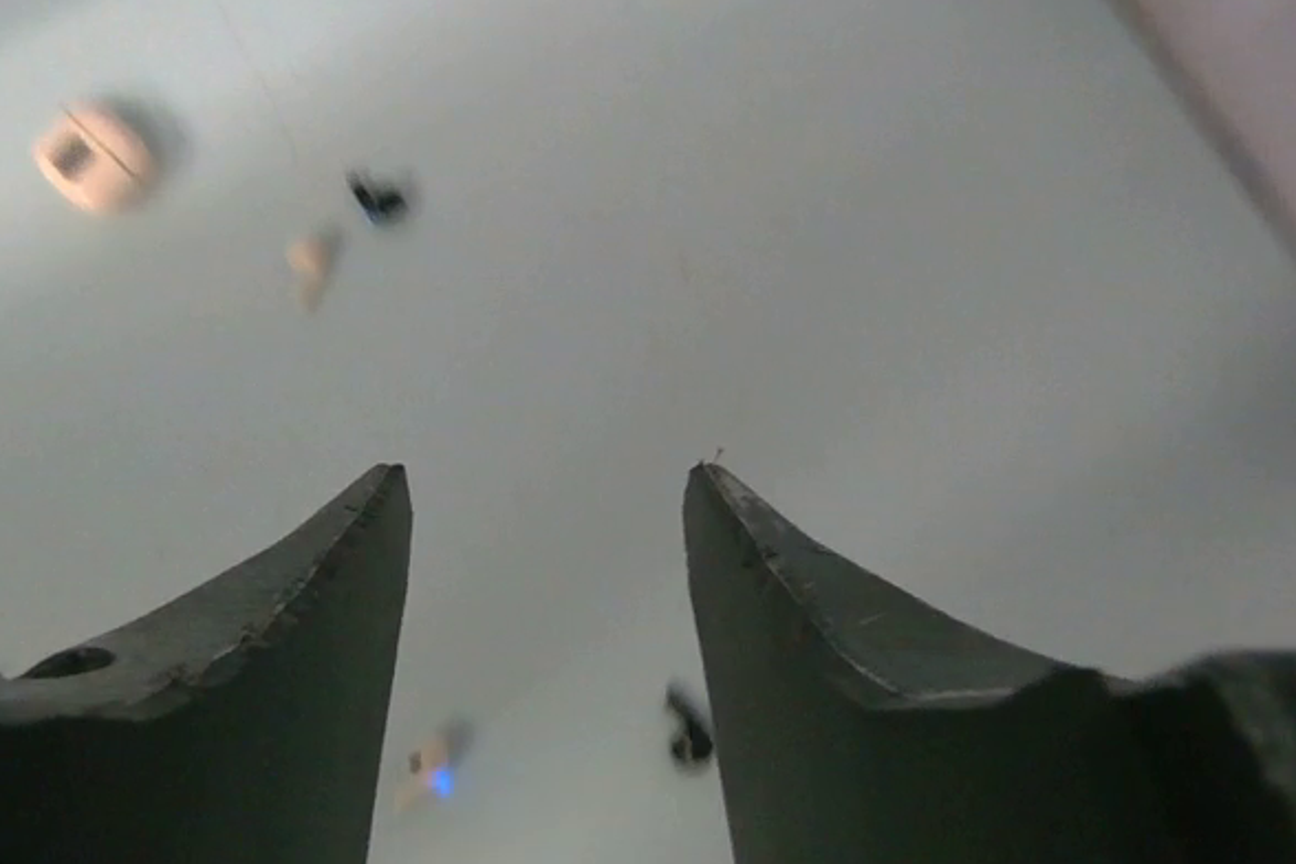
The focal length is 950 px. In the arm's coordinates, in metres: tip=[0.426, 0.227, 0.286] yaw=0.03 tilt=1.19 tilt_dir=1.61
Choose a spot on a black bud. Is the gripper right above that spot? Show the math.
Black bud: at (684, 726)
Spot straight below the gripper: (570, 599)
Offset right in the picture ≈ 0.045 m
Offset up in the picture ≈ -0.051 m
Picture right, in the arm's axes = (cos(yaw), sin(yaw)) = (cos(0.03), sin(0.03)) = (1.000, 0.030)
Picture up, in the arm's axes = (-sin(yaw), cos(yaw)) = (-0.030, 1.000)
Move = offset right × picture right + offset up × picture up = 0.045 × (1.000, 0.030) + (-0.051) × (-0.030, 1.000) = (0.047, -0.050) m
New position = tip + move = (0.426, 0.227) + (0.047, -0.050) = (0.473, 0.177) m
Distance to move = √(0.047² + (-0.050)²) = 0.069 m
Lined up (within 0.02 m)? 0.069 ≥ 0.02, so no
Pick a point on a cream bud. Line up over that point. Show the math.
Cream bud: at (441, 770)
Spot straight below the gripper: (570, 599)
Offset right in the picture ≈ -0.053 m
Offset up in the picture ≈ -0.068 m
Picture right, in the arm's axes = (cos(yaw), sin(yaw)) = (cos(0.03), sin(0.03)) = (1.000, 0.030)
Picture up, in the arm's axes = (-sin(yaw), cos(yaw)) = (-0.030, 1.000)
Move = offset right × picture right + offset up × picture up = -0.053 × (1.000, 0.030) + (-0.068) × (-0.030, 1.000) = (-0.051, -0.070) m
New position = tip + move = (0.426, 0.227) + (-0.051, -0.070) = (0.375, 0.157) m
Distance to move = √((-0.051)² + (-0.070)²) = 0.087 m
Lined up already (within 0.02 m)? 0.087 ≥ 0.02, so no
